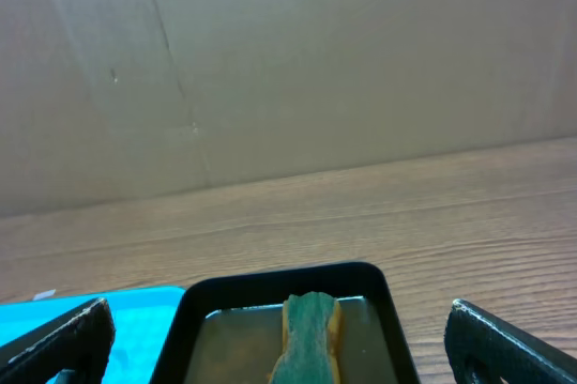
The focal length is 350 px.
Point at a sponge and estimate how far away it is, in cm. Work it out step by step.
Position in the image: (306, 331)
Opposite edges: (282, 337), (338, 338)
Apparent size = √((338 - 282)² + (338 - 337)²) = 56 px
Real size ≈ 4.4 cm
Distance = focal length · real size / apparent size = 350 · 4.4 / 56 = 27.5 cm
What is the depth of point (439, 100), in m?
0.557
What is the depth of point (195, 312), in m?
0.338
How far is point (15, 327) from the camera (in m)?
0.388
